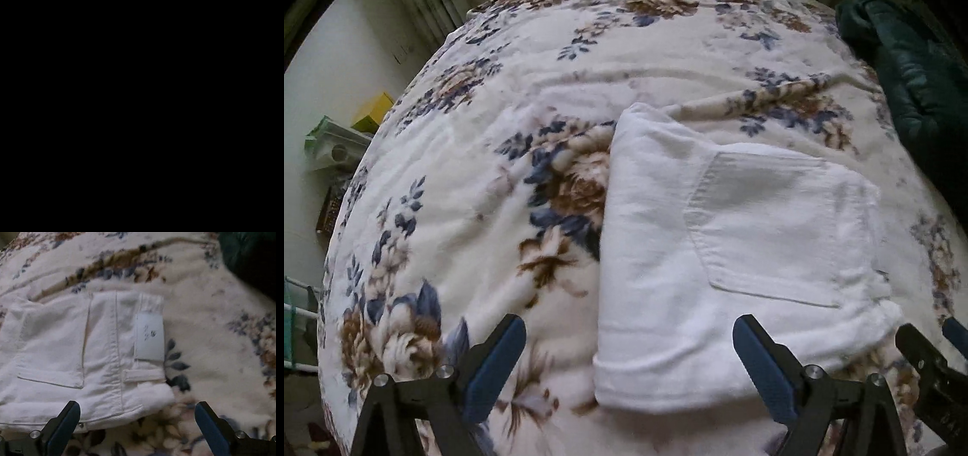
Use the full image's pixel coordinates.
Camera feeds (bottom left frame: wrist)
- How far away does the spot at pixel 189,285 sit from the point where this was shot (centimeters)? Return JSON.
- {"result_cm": 22.8}
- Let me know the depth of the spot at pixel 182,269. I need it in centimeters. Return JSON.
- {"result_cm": 24.4}
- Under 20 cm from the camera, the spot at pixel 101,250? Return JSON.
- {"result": false}
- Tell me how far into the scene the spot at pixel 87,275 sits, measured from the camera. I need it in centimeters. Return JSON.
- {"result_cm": 23.1}
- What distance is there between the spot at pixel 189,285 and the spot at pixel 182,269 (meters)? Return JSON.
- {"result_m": 0.043}
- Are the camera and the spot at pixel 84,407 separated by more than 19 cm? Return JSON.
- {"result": false}
